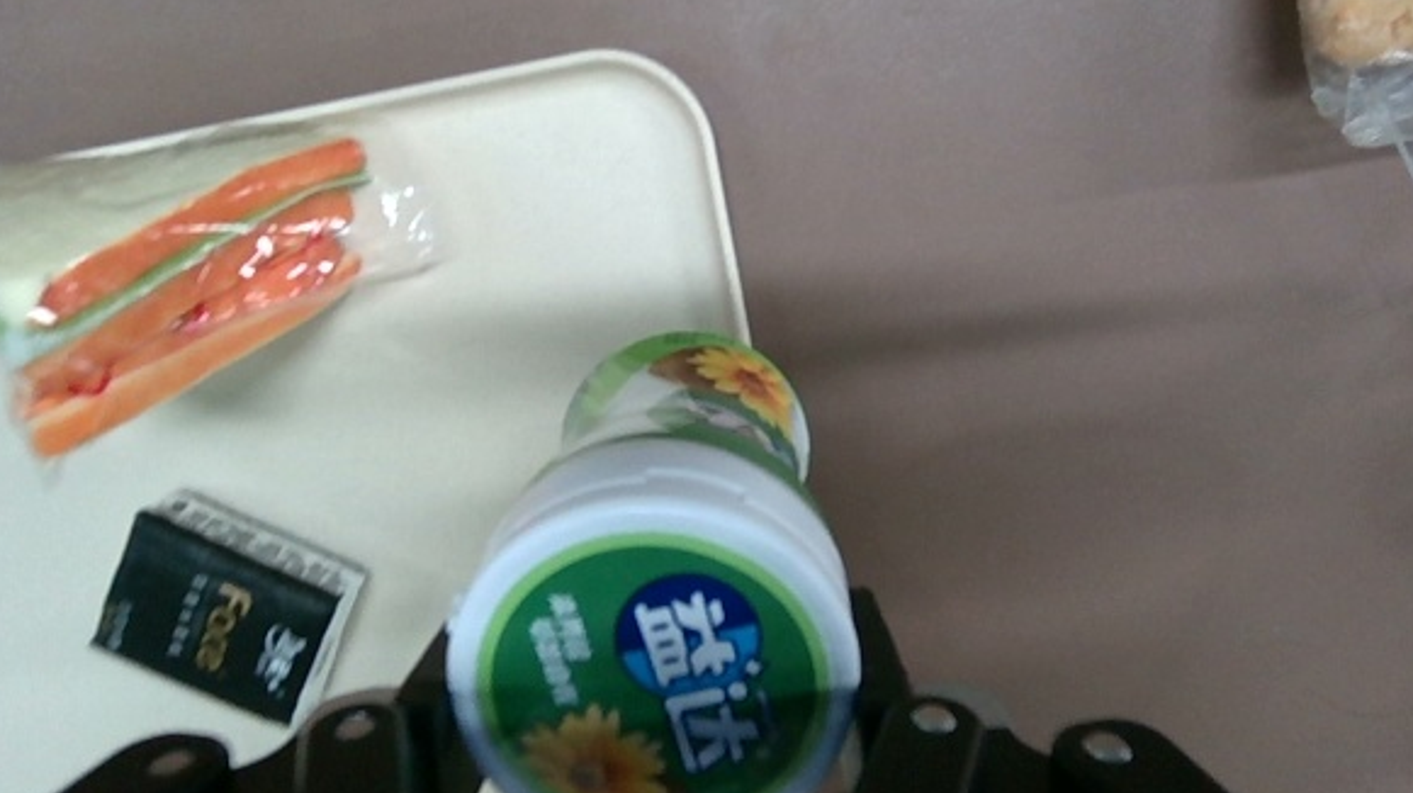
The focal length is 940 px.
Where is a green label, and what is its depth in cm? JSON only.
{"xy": [652, 679], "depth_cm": 12.0}
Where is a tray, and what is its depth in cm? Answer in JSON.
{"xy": [380, 434], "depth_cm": 32.2}
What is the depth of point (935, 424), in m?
0.31
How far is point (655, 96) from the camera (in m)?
0.30
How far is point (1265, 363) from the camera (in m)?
0.30
